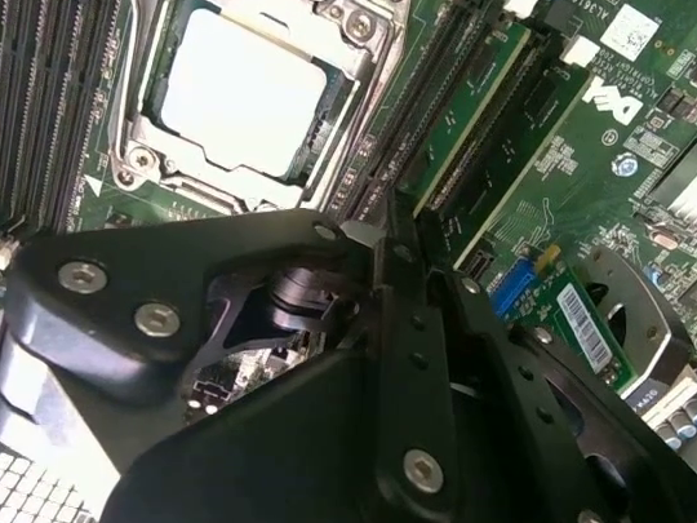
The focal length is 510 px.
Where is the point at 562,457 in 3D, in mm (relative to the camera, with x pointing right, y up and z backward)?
(33, -30, -77)

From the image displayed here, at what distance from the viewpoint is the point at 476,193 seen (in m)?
0.157

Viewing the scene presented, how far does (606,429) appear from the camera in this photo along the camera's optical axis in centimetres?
10.1

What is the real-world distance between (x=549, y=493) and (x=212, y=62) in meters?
0.139

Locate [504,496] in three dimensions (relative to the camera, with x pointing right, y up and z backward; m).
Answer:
(0.023, -0.034, -0.075)

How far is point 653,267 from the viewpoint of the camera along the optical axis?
0.185m

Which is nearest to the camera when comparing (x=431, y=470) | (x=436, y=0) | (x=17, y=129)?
(x=431, y=470)

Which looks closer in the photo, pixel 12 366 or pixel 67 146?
pixel 12 366

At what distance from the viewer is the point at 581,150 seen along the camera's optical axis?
164 millimetres

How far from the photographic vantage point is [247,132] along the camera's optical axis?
0.161 metres

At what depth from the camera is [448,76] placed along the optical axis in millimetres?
153

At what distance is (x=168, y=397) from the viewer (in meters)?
0.075

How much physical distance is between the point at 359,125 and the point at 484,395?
0.098 meters

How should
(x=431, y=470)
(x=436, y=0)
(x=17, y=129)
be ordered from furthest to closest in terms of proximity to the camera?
1. (x=17, y=129)
2. (x=436, y=0)
3. (x=431, y=470)

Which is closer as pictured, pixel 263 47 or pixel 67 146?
pixel 263 47

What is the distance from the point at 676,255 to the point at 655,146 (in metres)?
0.046

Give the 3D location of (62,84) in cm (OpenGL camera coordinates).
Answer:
(-9.2, 5.7, -16.4)

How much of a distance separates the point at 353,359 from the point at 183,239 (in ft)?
0.122

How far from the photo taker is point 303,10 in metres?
0.142

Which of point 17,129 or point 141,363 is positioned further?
point 17,129

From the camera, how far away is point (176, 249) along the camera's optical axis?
0.090 meters

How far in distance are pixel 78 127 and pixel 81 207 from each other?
0.104 ft

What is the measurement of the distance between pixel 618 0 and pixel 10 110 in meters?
0.190
